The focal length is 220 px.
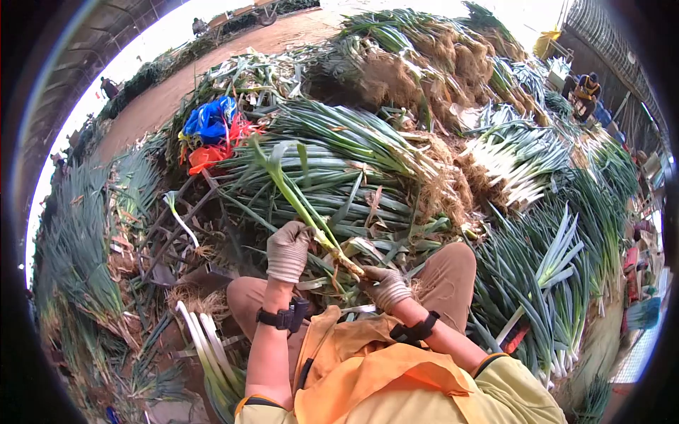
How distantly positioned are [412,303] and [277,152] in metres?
0.360

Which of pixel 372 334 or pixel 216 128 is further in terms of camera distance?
pixel 216 128

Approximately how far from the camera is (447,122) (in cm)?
127.9

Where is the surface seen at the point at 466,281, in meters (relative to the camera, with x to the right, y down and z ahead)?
(0.304, 0.161, 0.484)

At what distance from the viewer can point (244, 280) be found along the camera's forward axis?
1.673 feet

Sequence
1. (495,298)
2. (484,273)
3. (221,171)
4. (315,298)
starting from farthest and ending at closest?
1. (221,171)
2. (315,298)
3. (484,273)
4. (495,298)

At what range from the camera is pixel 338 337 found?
1.477 ft

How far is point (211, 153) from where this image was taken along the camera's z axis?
0.953 m

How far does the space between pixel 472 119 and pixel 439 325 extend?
5.309 ft

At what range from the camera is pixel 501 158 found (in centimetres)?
104.9

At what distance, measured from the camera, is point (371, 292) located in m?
0.408

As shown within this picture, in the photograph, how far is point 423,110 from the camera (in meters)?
1.210

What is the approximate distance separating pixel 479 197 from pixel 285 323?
45.35 inches

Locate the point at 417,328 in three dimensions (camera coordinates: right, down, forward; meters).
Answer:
(0.131, 0.205, 0.353)

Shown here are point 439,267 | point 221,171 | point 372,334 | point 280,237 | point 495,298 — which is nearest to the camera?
point 280,237

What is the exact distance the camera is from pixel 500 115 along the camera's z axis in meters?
1.227

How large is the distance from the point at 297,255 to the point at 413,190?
615mm

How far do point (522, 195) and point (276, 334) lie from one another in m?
1.309

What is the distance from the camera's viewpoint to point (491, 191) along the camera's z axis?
1003mm

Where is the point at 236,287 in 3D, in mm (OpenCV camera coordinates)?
(-281, 175, 480)

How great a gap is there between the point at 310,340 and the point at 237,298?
0.679 feet

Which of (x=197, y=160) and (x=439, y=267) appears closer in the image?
(x=439, y=267)

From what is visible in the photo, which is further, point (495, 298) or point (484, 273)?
point (484, 273)
